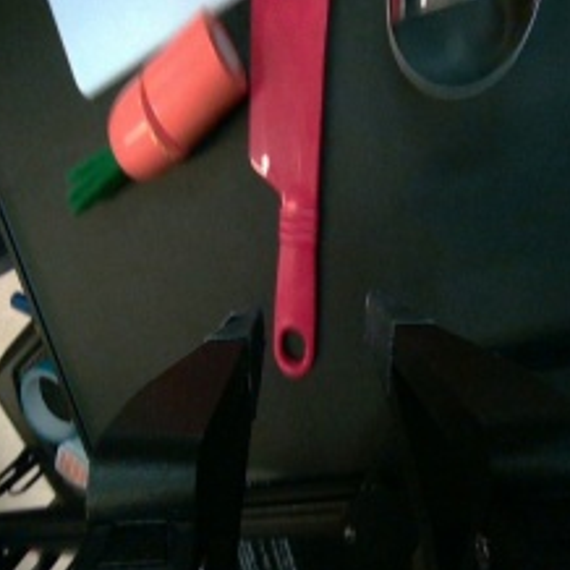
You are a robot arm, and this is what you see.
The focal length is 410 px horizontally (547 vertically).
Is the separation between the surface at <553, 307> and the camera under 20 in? Yep.
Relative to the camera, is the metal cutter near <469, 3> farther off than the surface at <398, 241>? Nope.
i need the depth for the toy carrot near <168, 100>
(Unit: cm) ~20.0 cm.
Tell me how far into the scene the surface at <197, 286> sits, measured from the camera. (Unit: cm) ~25.5 cm.
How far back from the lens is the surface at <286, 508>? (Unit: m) ~0.272 m.
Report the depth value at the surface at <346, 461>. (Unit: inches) ~10.0 in.
